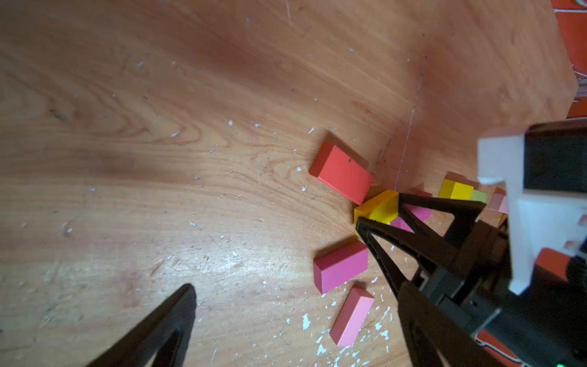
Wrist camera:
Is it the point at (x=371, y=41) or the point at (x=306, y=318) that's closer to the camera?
the point at (x=371, y=41)
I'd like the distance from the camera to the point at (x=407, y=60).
roughly 7.9 in
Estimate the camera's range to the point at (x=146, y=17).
roughly 4.2 in
